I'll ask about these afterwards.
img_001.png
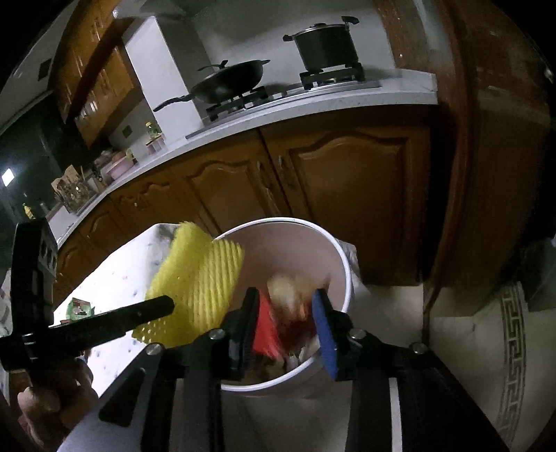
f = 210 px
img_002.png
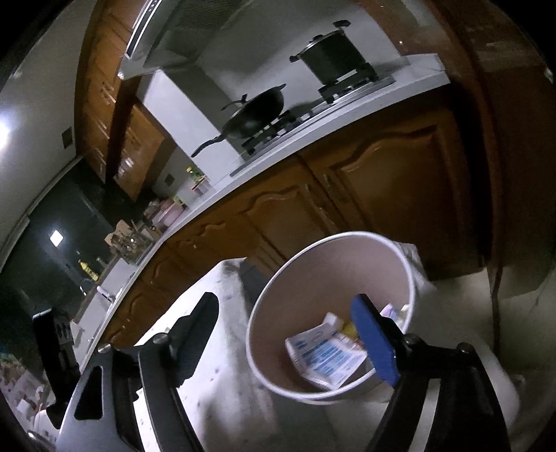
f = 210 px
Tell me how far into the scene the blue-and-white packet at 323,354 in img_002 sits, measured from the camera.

25.4cm

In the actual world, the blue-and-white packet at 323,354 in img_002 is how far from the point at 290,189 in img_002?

55.0cm

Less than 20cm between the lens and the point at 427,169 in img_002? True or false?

False

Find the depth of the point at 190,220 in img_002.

109.8cm

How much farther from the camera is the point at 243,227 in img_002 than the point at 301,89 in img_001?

32.9cm

